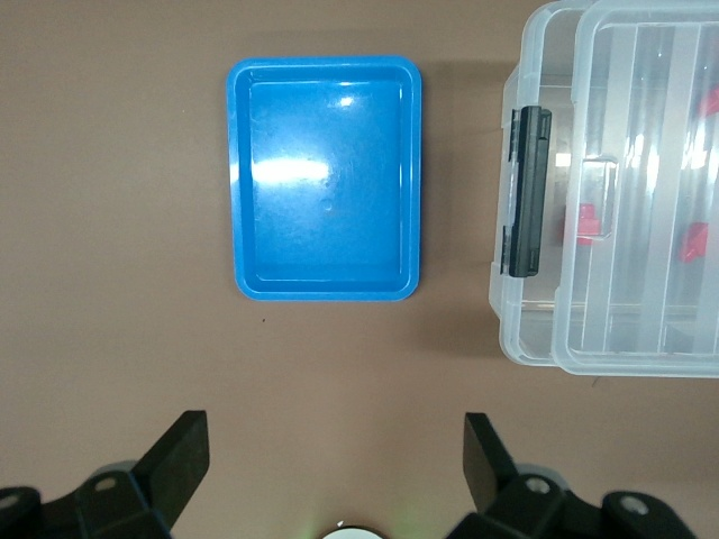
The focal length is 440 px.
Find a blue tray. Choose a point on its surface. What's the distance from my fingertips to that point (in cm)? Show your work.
Where the fingertips would meet: pixel (335, 438), depth ≈ 16.4 cm
Blue tray: pixel (326, 129), depth ≈ 61.7 cm
Ahead = object depth − fingertip depth = 61.7 − 16.4 = 45.3 cm
Right of the fingertips ≈ -4.2 cm
Down from the fingertips ≈ -26.8 cm
Distance = √(ahead² + right² + down²) = √(45.3² + (-4.2)² + (-26.8)²) = 52.8 cm
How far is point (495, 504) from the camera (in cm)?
9.9
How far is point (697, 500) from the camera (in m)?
0.70
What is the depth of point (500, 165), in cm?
62.0
